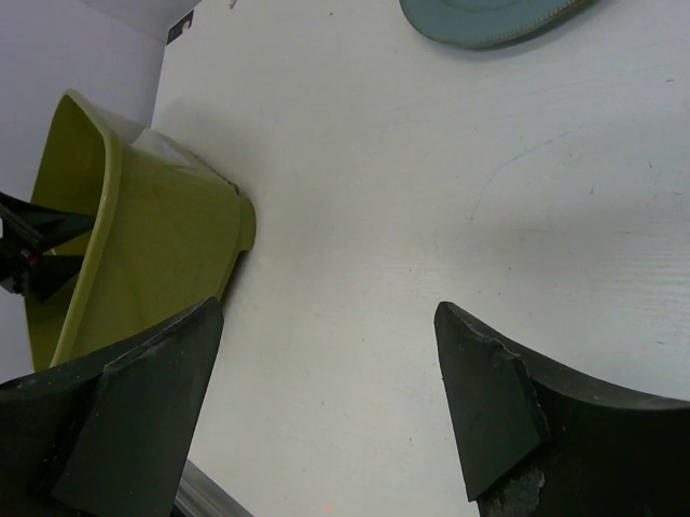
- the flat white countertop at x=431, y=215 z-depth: 0.323 m
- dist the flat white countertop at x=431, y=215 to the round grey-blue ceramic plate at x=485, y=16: 0.146 m
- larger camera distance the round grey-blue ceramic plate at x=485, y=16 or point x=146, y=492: The round grey-blue ceramic plate at x=485, y=16
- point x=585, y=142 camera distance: 0.252 m
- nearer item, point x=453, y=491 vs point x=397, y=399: Point x=453, y=491
